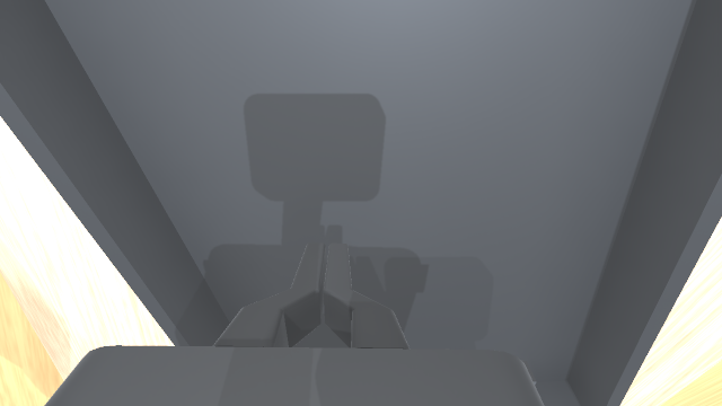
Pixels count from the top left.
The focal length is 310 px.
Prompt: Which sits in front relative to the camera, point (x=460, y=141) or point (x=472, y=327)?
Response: Point (x=460, y=141) is closer.

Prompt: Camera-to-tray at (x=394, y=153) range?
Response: Maybe 130mm.

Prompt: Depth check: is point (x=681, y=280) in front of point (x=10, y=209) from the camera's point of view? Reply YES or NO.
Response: YES.

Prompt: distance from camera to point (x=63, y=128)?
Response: 105mm from the camera.

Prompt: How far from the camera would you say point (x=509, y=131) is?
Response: About 124mm.

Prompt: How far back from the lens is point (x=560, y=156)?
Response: About 130mm from the camera.

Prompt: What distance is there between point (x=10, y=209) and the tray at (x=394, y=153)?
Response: Somewhere around 186mm.

